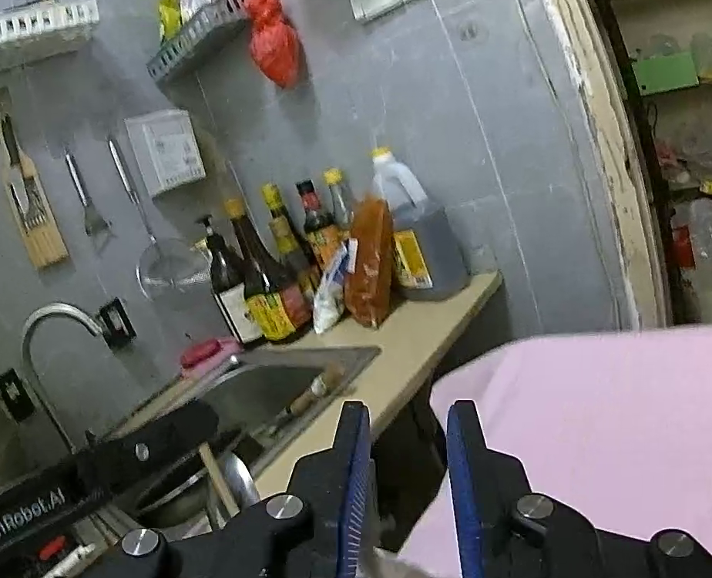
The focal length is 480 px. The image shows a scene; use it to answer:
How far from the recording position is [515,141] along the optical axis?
651 mm

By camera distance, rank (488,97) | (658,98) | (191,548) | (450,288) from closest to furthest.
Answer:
(191,548) → (488,97) → (450,288) → (658,98)

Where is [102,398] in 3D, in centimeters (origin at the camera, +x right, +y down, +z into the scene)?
(-46.9, 19.5, 76.4)

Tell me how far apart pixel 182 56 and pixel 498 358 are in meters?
0.805

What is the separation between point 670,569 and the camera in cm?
5.7

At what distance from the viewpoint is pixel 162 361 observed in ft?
2.851

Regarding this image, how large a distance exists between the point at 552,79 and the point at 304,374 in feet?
1.862

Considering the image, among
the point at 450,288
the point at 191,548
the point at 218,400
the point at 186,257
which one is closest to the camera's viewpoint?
the point at 191,548

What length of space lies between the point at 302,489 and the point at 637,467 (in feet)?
1.000

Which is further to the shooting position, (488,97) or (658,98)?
(658,98)

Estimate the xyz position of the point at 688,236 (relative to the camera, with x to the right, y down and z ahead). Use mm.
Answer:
(1068, -175, 1253)

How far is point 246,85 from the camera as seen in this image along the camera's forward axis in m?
0.900

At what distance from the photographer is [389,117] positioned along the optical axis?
75.2cm

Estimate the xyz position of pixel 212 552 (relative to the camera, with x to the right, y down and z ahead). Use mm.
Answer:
(-27, 46, 72)

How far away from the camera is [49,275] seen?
0.713 m

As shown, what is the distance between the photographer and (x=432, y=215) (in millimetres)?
711

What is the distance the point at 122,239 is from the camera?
32.72 inches

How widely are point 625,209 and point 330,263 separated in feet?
1.707

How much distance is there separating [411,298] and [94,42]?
0.836 meters

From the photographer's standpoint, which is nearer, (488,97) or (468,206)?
(488,97)

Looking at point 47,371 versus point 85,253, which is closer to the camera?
point 47,371

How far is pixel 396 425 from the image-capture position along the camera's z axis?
1.785 ft

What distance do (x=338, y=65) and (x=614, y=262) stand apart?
1.843ft
